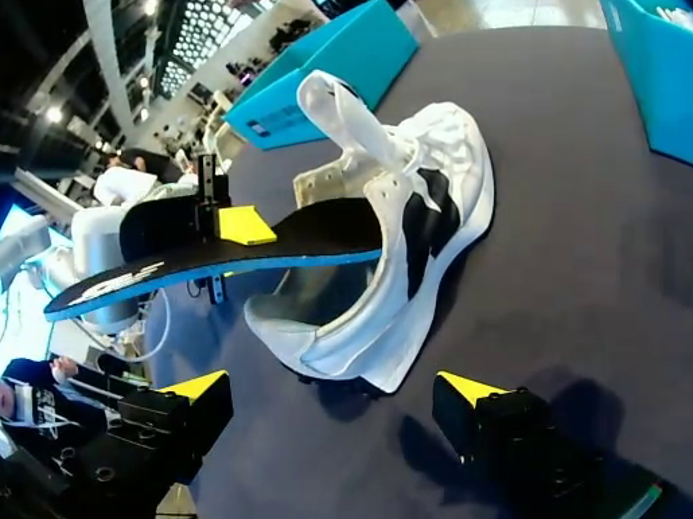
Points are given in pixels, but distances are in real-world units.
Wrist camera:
[request] What is the direct line distance between the point at (257,249) and the point at (471,166)? Round it. Reply in plain English.
[reply] The point at (257,249) and the point at (471,166) are 7 inches apart.
[request] How far do you reckon the point at (568,346) is from the point at (156,69)? Round it. Reply in plain English.
[reply] The distance from the point at (568,346) to the point at (156,69) is 325 inches.
[request] Check if the point at (156,69) is closer to camera than the point at (275,260). True or false?
[reply] False.
[request] Please tell me the depth of the point at (128,257) as seen from the camera. Round it. Reply in plain English.
[reply] In camera coordinates, the point at (128,257) has a depth of 8 inches.
[request] I want the one farther from the camera, the point at (257,249) or the point at (489,223). Reply in plain English.
[reply] Looking at the point at (257,249) and the point at (489,223), the one further back is the point at (489,223).
